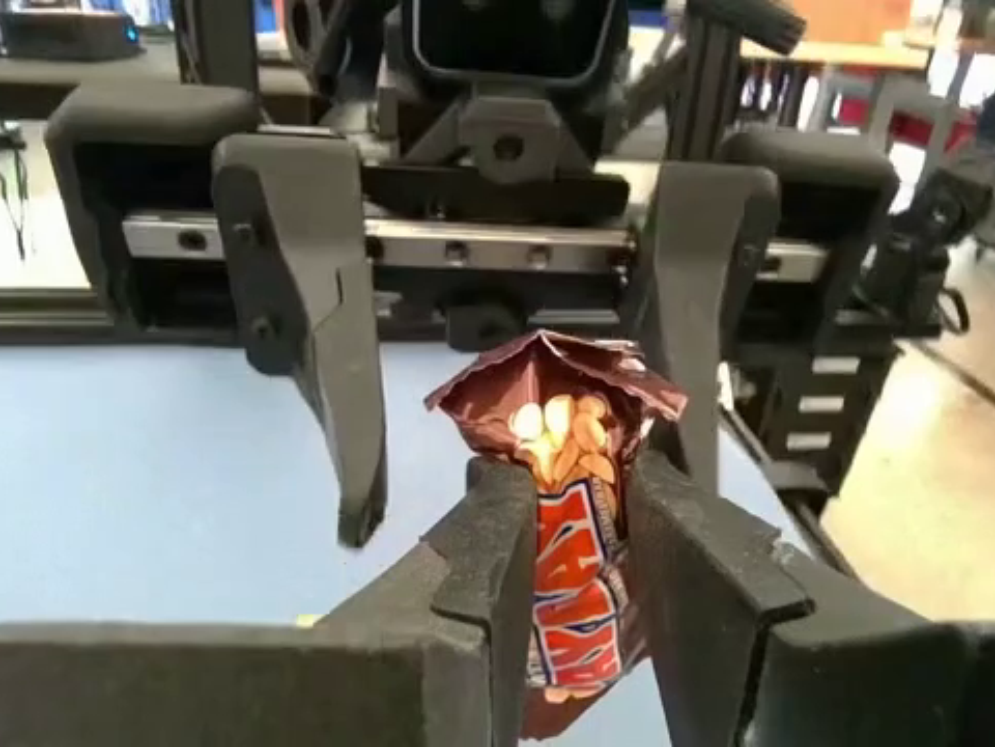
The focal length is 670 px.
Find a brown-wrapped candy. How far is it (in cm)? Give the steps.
Position in the image: (556, 403)
Opposite edges: (535, 333), (633, 663)
Span in pixels = sqrt((633 - 535)^2 + (663 - 333)^2) = 344 px
Physical span: about 5.6 cm
Depth = focal length * physical span / span in pixels = 670 * 5.6 / 344 = 10.9 cm
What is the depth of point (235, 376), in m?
0.49
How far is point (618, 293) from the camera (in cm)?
17.3
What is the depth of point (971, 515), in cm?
172.3
